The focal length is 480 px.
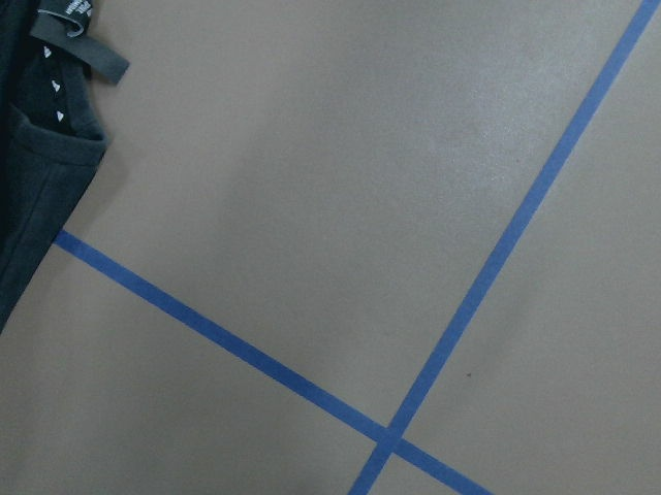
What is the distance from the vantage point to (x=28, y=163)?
0.873 feet

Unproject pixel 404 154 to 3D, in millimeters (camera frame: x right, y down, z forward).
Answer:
(44, -56, 291)

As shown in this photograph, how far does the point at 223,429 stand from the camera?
27.6 cm

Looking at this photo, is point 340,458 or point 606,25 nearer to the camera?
point 340,458

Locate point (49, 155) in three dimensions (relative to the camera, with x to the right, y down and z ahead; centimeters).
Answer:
(-16.1, -5.2, 27.1)

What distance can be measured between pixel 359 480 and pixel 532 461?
102 millimetres

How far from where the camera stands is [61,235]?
0.281m

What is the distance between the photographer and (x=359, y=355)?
28.2 centimetres

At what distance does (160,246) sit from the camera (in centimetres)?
28.2

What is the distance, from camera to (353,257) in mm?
286

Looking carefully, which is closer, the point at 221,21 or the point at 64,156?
the point at 64,156

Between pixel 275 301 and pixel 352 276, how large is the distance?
0.048 metres

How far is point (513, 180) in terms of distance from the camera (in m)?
0.292

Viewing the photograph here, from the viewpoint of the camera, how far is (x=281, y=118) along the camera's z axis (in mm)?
290

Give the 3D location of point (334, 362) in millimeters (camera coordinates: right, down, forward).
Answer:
(1, 69, 281)

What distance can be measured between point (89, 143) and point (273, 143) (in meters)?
0.104

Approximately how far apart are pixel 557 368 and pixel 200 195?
23.6cm

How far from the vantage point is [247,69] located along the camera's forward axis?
29.2 centimetres

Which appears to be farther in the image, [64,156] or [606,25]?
[606,25]

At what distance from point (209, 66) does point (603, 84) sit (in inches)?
9.65

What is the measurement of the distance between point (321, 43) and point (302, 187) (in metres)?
0.090
